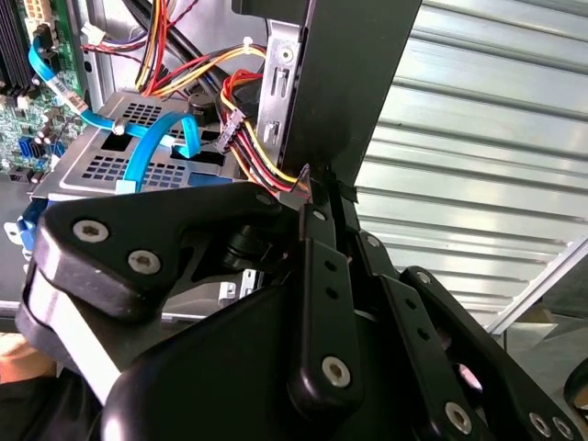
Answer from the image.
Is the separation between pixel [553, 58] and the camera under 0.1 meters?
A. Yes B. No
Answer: B
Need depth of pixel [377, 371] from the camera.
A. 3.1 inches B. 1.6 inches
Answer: A
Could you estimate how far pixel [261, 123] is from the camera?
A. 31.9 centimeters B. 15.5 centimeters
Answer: B
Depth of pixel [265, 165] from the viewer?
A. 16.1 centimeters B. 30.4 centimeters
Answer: A
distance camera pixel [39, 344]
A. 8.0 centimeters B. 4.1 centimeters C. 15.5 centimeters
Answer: A
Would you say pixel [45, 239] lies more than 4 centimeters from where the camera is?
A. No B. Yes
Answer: B
